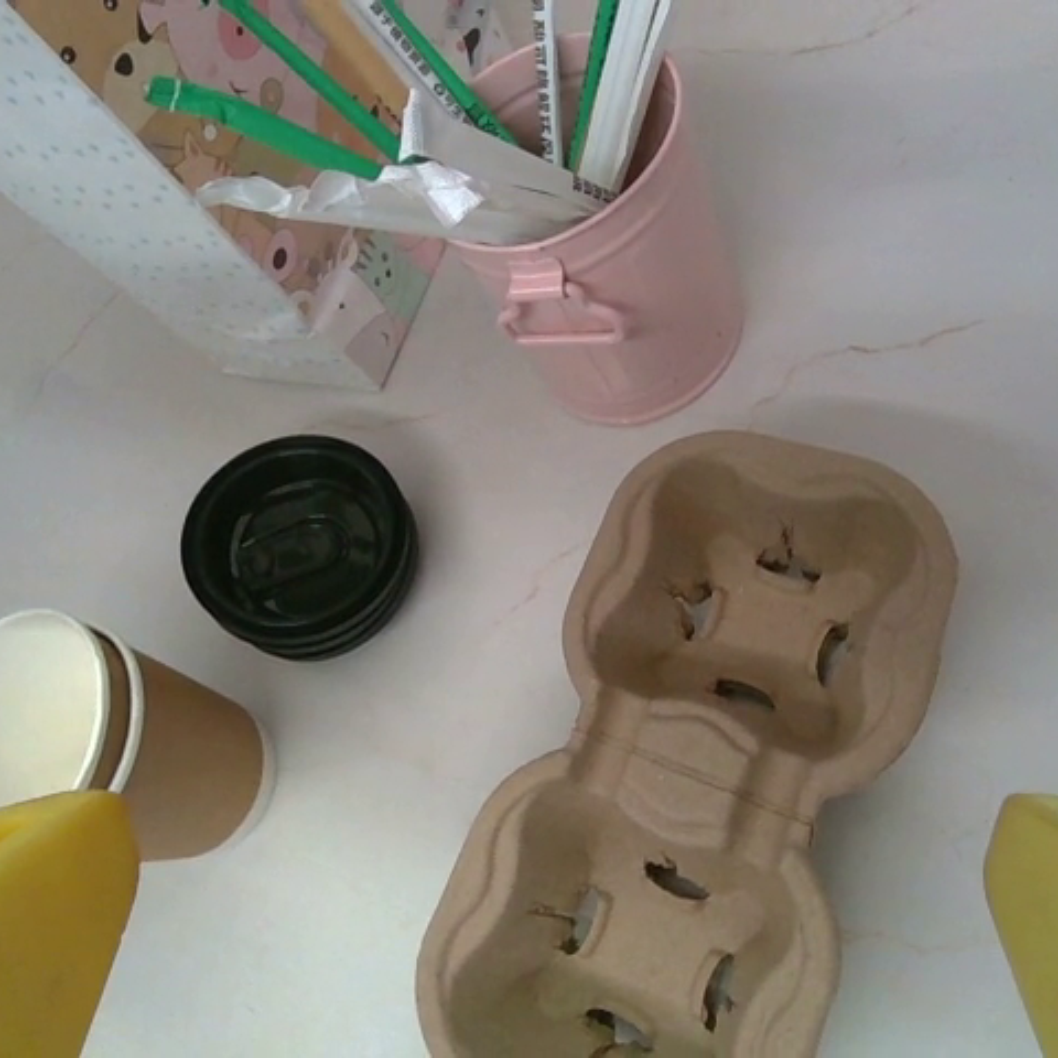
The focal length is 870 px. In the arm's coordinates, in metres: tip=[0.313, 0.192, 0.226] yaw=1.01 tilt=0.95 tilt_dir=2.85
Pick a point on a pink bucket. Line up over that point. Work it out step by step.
Pink bucket: at (624, 307)
Going straight down, the gripper lands at: (770, 896)
Error right in the picture ≈ -0.026 m
Error up in the picture ≈ 0.184 m
Picture right, in the arm's axes = (cos(yaw), sin(yaw)) = (cos(1.01), sin(1.01)) = (0.532, 0.847)
Picture up, in the arm's axes = (-sin(yaw), cos(yaw)) = (-0.847, 0.532)
Move = error right * picture right + error up * picture up = -0.026 * (0.532, 0.847) + 0.184 * (-0.847, 0.532) = (-0.170, 0.076) m
New position = tip + move = (0.313, 0.192) + (-0.170, 0.076) = (0.143, 0.268) m
Distance to move = sqrt((-0.170)^2 + 0.076^2) = 0.186 m
Already lined up (within 0.02 m)? 0.186 >= 0.02, so no
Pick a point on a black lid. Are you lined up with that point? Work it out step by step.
Black lid: at (300, 530)
Going straight down, the gripper lands at: (770, 896)
Error right in the picture ≈ -0.186 m
Error up in the picture ≈ 0.147 m
Picture right, in the arm's axes = (cos(yaw), sin(yaw)) = (cos(1.01), sin(1.01)) = (0.532, 0.847)
Picture up, in the arm's axes = (-sin(yaw), cos(yaw)) = (-0.847, 0.532)
Move = error right * picture right + error up * picture up = -0.186 * (0.532, 0.847) + 0.147 * (-0.847, 0.532) = (-0.223, -0.079) m
New position = tip + move = (0.313, 0.192) + (-0.223, -0.079) = (0.090, 0.113) m
Distance to move = sqrt((-0.223)^2 + (-0.079)^2) = 0.237 m
Lined up (within 0.02 m)? 0.237 >= 0.02, so no
